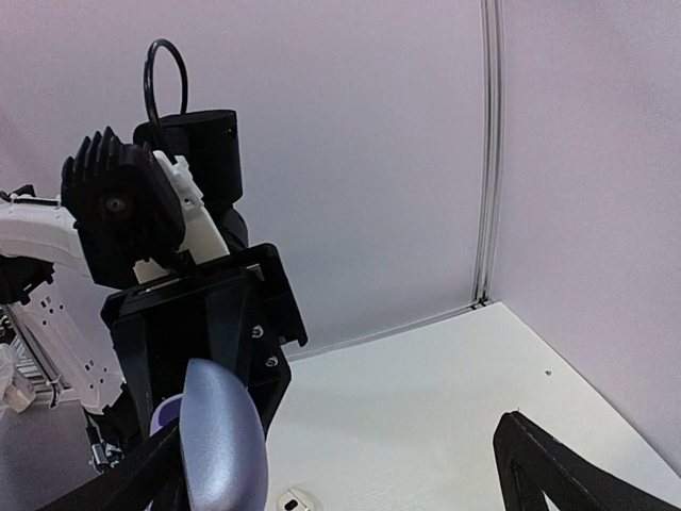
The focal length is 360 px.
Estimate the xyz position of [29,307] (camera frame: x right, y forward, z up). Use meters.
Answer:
(-0.379, 0.323, -0.064)

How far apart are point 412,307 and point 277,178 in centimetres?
42.5

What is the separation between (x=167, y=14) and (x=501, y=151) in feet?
2.178

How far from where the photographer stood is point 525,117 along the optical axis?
0.587 metres

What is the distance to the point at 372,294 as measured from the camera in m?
0.760

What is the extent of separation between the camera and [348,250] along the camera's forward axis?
2.293 ft

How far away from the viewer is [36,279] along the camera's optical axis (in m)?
0.336

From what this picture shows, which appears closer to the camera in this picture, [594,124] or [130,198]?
[130,198]

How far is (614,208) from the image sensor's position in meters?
0.442

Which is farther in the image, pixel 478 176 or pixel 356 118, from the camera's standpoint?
pixel 478 176

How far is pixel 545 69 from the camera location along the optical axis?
501 mm

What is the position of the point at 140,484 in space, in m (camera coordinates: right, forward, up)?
(-0.045, 0.061, -0.052)

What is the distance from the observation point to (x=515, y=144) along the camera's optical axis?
63.3 cm

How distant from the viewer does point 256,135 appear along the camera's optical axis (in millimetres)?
554

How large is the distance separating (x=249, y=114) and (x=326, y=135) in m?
0.134

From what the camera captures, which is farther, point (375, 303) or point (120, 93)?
point (375, 303)

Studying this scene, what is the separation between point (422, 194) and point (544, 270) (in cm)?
28.5

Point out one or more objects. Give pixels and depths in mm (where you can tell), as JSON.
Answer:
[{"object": "lid", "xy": [221, 443], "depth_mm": 79}, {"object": "white case", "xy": [293, 500]}]
